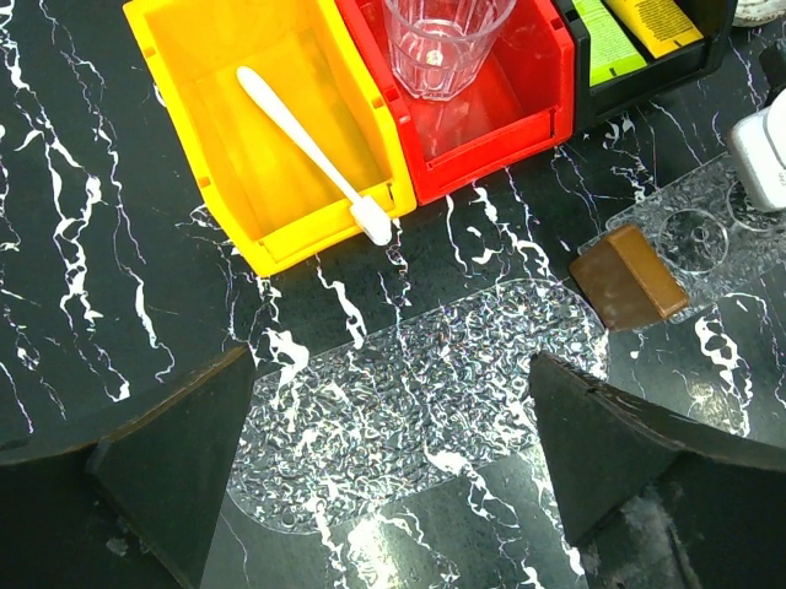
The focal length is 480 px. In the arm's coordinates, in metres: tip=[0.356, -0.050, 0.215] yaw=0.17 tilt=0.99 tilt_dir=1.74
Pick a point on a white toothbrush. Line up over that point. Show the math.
White toothbrush: pixel (307, 147)
Spot straight below the gripper: (389, 359)
Error right in the image: about -0.058 m
Error up in the image: about 0.144 m
Image right, in the arm's axes = (cos(yaw), sin(yaw)) = (cos(0.17), sin(0.17)) = (0.986, 0.169)
Image up, in the arm's axes = (-sin(yaw), cos(yaw)) = (-0.169, 0.986)
Move = error right * image right + error up * image up = -0.058 * (0.986, 0.169) + 0.144 * (-0.169, 0.986) = (-0.082, 0.132) m
New position = tip + move = (0.356, -0.050) + (-0.082, 0.132) = (0.274, 0.082) m
Length of the move = sqrt((-0.082)^2 + 0.132^2) = 0.155 m
Lined up to begin with (within 0.02 m)? 0.155 >= 0.02, so no
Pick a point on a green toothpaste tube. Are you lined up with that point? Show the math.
Green toothpaste tube: pixel (602, 37)
Spot straight below the gripper: (389, 359)
Error right in the image: about 0.143 m
Error up in the image: about 0.223 m
Image right, in the arm's axes = (cos(yaw), sin(yaw)) = (cos(0.17), sin(0.17)) = (0.986, 0.169)
Image up, in the arm's axes = (-sin(yaw), cos(yaw)) = (-0.169, 0.986)
Move = error right * image right + error up * image up = 0.143 * (0.986, 0.169) + 0.223 * (-0.169, 0.986) = (0.103, 0.244) m
New position = tip + move = (0.356, -0.050) + (0.103, 0.244) = (0.459, 0.194) m
Length of the move = sqrt(0.103^2 + 0.244^2) = 0.265 m
Lined up (within 0.02 m)? 0.265 >= 0.02, so no
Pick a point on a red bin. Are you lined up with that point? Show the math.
Red bin: pixel (540, 111)
Spot straight below the gripper: (389, 359)
Error right in the image: about 0.100 m
Error up in the image: about 0.170 m
Image right, in the arm's axes = (cos(yaw), sin(yaw)) = (cos(0.17), sin(0.17)) = (0.986, 0.169)
Image up, in the arm's axes = (-sin(yaw), cos(yaw)) = (-0.169, 0.986)
Move = error right * image right + error up * image up = 0.100 * (0.986, 0.169) + 0.170 * (-0.169, 0.986) = (0.070, 0.185) m
New position = tip + move = (0.356, -0.050) + (0.070, 0.185) = (0.426, 0.135) m
Length of the move = sqrt(0.070^2 + 0.185^2) = 0.198 m
Lined up (within 0.02 m)? 0.198 >= 0.02, so no
